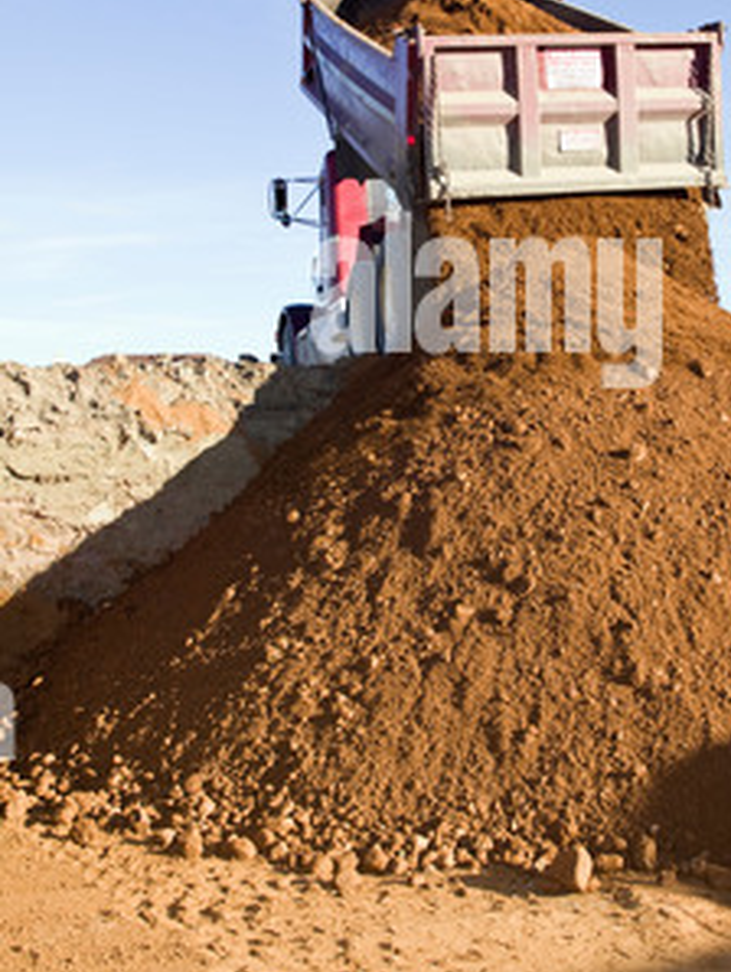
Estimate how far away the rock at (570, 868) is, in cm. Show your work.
Edge pixels: (576, 842), (576, 894)
Real span ≈ 17.3 cm
Span in the image = 894 - 842 = 52 px
Focal length ≈ 1430 px
Distance = focal length × real span / span in the image = 1430 × 17.3 / 52 = 475.8 cm
